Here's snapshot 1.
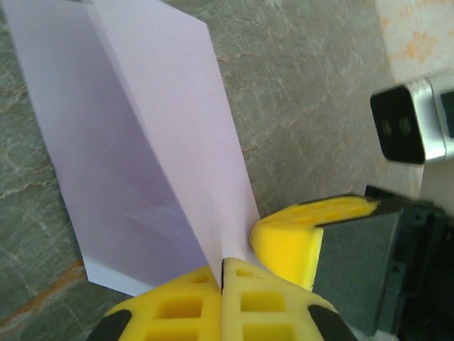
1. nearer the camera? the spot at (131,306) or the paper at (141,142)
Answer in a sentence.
I'd say the spot at (131,306).
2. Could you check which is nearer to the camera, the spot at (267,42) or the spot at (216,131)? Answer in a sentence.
The spot at (216,131) is nearer the lens.
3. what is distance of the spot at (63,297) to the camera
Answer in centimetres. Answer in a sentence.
The spot at (63,297) sits about 8.9 cm away.
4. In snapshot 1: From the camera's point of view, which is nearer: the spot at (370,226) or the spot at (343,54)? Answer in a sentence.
Pretty sure it's the spot at (370,226).
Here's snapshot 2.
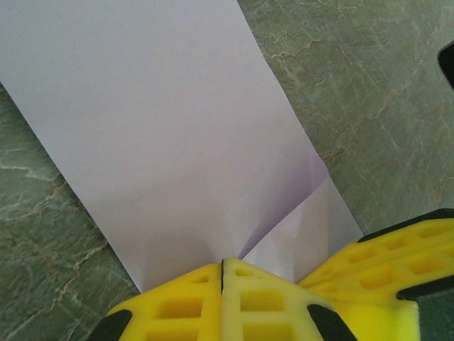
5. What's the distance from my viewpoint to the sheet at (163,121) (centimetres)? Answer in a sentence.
The depth is 9.9 cm.
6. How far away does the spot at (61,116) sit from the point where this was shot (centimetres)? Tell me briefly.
About 8.2 cm.
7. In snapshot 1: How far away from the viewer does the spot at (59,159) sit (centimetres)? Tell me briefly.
Depth: 9.4 cm.
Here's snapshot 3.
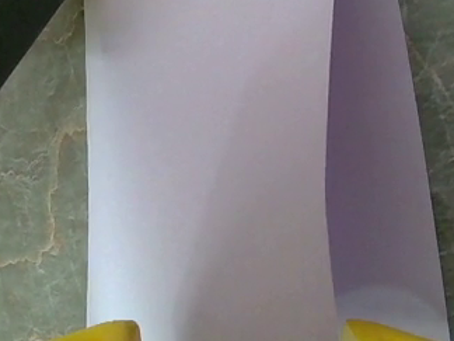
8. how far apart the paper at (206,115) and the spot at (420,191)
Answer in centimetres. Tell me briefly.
~6.0 cm
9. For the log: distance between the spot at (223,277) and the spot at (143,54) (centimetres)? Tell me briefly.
6.7 cm
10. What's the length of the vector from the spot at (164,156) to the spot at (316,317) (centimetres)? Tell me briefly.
Roughly 6.2 cm.
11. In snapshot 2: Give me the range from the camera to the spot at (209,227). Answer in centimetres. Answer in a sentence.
I'd say 10.0 cm.
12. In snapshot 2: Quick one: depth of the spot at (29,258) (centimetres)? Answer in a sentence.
The depth is 7.2 cm.
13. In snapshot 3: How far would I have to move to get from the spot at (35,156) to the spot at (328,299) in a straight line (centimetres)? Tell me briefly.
Somewhere around 13.6 cm.
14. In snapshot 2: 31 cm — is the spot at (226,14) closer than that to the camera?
Yes.
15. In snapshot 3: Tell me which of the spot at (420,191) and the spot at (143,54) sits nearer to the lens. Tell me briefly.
The spot at (420,191), it seems.
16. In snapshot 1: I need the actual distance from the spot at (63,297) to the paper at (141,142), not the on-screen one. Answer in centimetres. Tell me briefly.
Around 6.1 cm, point to point.
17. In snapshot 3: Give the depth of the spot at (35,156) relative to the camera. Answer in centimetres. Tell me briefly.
About 21.1 cm.
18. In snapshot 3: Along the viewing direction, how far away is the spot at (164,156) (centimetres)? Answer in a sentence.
It's 15.7 cm away.
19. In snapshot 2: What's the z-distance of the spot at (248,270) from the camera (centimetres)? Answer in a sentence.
I'd say 8.2 cm.
